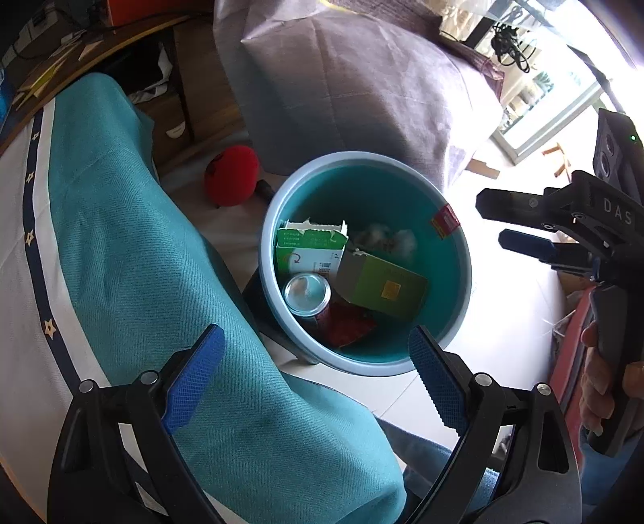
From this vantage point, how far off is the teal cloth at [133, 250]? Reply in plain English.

Its depth is about 13.0 centimeters.

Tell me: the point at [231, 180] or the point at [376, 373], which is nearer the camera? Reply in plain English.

That's the point at [376, 373].

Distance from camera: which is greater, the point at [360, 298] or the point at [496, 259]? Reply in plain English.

the point at [496, 259]

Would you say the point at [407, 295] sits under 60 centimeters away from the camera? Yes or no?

Yes

